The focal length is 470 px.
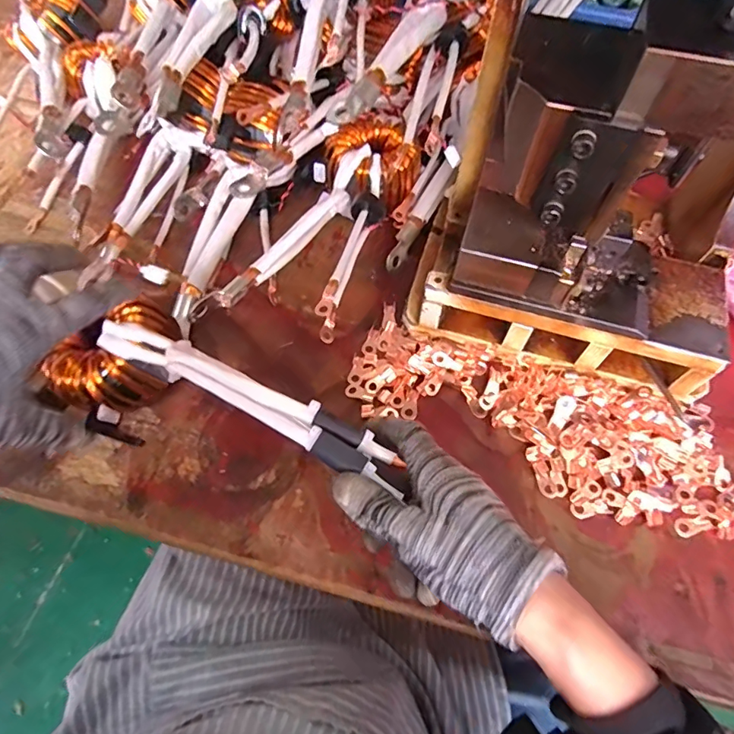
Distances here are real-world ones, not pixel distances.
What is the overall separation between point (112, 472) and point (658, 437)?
1.274 feet

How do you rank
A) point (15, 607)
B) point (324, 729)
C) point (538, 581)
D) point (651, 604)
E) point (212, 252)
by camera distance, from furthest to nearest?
1. point (15, 607)
2. point (212, 252)
3. point (324, 729)
4. point (651, 604)
5. point (538, 581)

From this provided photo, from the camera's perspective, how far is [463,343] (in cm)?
37.5

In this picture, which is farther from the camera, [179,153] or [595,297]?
[179,153]

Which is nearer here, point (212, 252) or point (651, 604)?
point (651, 604)

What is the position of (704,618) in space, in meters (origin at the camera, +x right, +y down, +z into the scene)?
(0.207, 0.154, 0.290)

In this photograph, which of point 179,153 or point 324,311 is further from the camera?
point 179,153

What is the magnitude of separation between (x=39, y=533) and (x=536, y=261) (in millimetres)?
1119

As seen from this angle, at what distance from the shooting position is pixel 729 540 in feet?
1.012

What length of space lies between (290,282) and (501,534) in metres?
0.275

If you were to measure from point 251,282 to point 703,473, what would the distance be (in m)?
0.354

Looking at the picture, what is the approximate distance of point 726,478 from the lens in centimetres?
32.8

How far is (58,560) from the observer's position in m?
0.970

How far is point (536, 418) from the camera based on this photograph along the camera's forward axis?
348 mm

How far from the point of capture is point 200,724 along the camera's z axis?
329mm

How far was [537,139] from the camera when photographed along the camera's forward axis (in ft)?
0.744

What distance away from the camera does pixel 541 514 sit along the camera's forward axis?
318 millimetres

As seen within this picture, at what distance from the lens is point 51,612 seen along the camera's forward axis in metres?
0.939

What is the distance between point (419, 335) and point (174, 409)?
19.7 centimetres

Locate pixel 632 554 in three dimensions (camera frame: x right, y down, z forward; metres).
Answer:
(0.172, 0.121, 0.306)

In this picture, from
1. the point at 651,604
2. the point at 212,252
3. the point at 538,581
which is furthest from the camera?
the point at 212,252

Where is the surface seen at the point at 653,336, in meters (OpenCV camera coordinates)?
(0.192, -0.020, 0.316)

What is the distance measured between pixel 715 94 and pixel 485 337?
0.208 m
